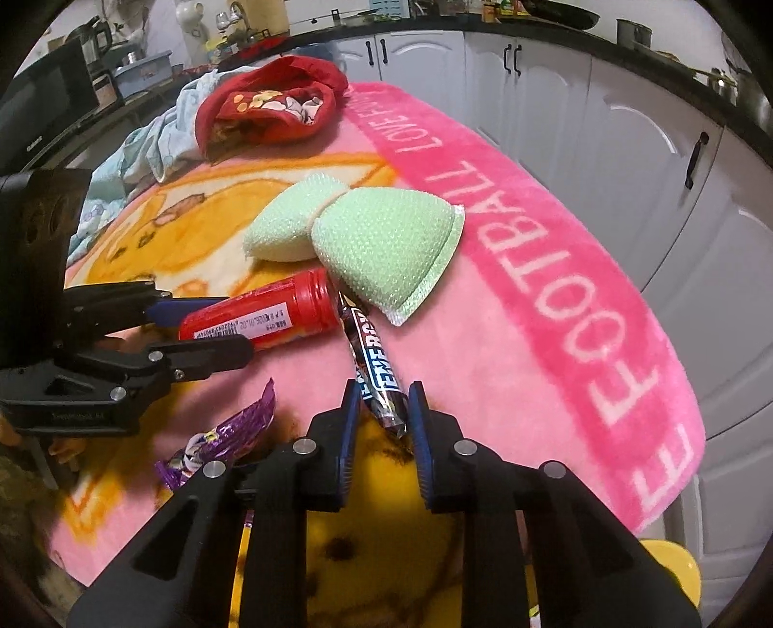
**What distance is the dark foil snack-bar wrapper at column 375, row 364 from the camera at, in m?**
The dark foil snack-bar wrapper at column 375, row 364 sits about 0.119 m away.

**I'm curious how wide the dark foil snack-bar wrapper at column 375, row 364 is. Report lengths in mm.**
I'd say 14 mm.

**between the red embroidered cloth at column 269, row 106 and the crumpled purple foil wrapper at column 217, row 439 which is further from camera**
The red embroidered cloth, I'd say.

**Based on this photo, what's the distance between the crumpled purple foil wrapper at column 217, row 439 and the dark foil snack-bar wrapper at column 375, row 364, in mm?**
approx 73 mm

